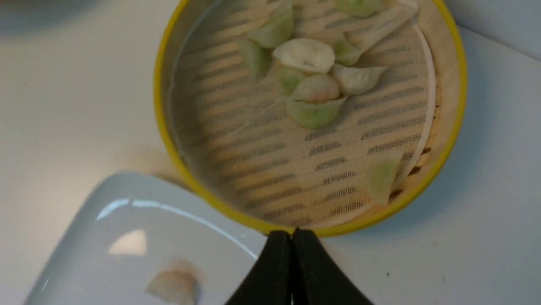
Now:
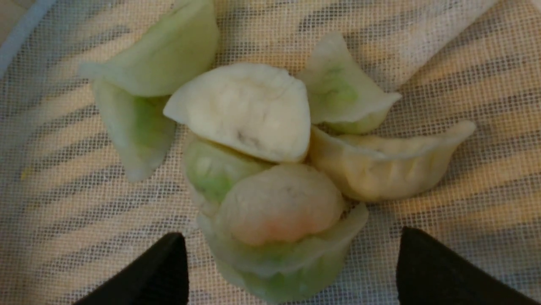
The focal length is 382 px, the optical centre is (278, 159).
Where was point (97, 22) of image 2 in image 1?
[236, 16]
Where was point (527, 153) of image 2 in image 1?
[405, 81]
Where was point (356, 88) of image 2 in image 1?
[348, 49]
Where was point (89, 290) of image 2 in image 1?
[230, 127]
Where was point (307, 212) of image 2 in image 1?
[329, 89]
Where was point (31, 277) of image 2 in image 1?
[202, 122]
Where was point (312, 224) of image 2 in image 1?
[331, 94]
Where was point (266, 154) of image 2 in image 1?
[314, 69]
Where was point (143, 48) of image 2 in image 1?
[267, 28]
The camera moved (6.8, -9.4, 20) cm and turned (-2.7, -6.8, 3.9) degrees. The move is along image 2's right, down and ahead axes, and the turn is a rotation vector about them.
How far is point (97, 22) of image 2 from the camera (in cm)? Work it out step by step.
Match in image 1: (236, 16)
Lens distortion: small
With the camera's turn undone = (236, 16) rotated by (2.7, 6.8, -3.9) degrees = (271, -2)
Shift in x = 271 - 97 = 174 px
Pixels from centre = 271 - 278 = -7 px
Depth = (focal length * move right - pixels from centre * move ahead) / shift = (382 * 6.8 - (-7) * 20) / 174 = (2597.6 - (-140)) / 174 = 2737.6 / 174 = 15.7 cm
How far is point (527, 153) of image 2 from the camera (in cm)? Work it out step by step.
Match in image 1: (405, 81)
Lens distortion: small
With the camera's turn undone = (405, 81) rotated by (2.7, 6.8, -3.9) degrees = (453, 47)
Shift in y = 47 - 153 = -106 px
Pixels from centre = 47 - 159 = -112 px
Depth = (focal length * move down - pixels from centre * move ahead) / shift = (382 * (-9.4) - (-112) * 20) / (-106) = (-3590.8 - (-2240)) / (-106) = -1350.8 / (-106) = 12.7 cm
